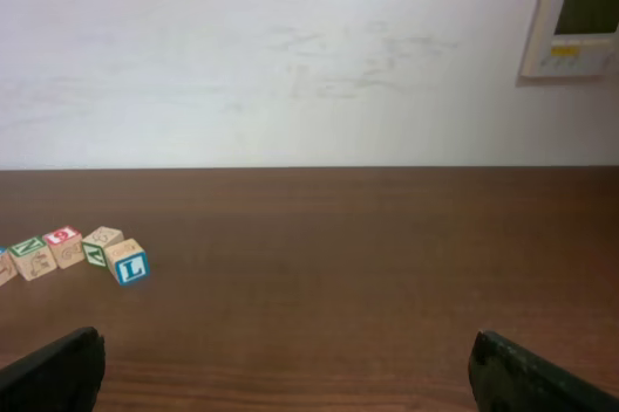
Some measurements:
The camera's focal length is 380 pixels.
To be in line with the pale block at x=66, y=239, the fingertips should slide 9.3 inches to the left.
The pale block at x=66, y=239 lies ahead of the gripper tips, along the gripper axis, by 11.0 inches.
